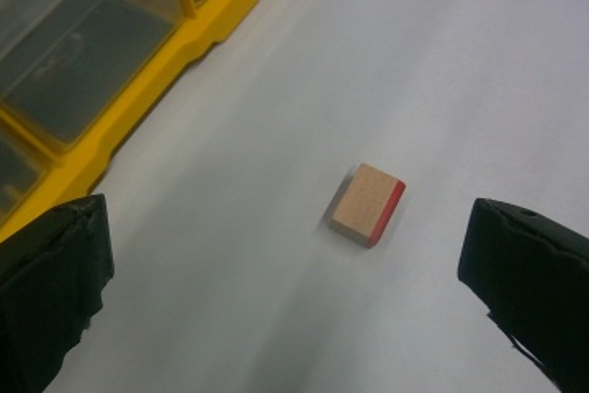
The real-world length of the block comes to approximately 4 cm.
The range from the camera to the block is 17 cm.
